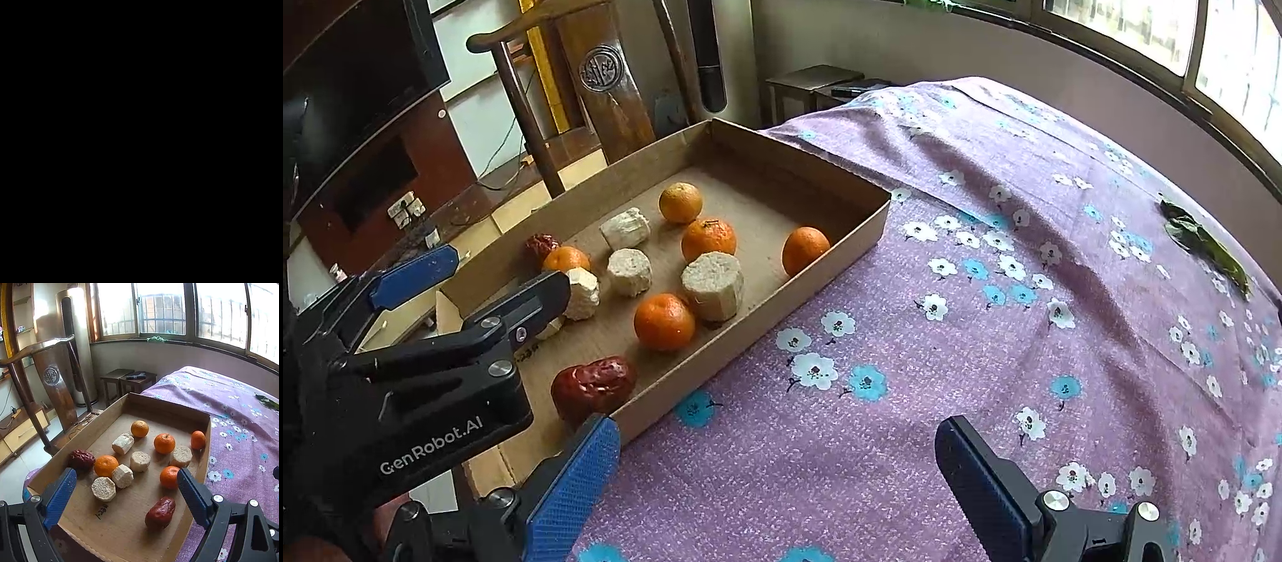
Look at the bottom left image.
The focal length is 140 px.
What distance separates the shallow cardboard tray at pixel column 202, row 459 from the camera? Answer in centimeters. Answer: 20.9cm
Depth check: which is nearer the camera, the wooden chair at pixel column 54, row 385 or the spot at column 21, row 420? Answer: The wooden chair at pixel column 54, row 385
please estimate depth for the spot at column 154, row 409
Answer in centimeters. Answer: 32.9cm
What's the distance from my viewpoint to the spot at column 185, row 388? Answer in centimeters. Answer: 46.0cm
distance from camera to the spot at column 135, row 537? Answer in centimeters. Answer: 12.5cm
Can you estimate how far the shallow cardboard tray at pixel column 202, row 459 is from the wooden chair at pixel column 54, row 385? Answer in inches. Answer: 27.3in
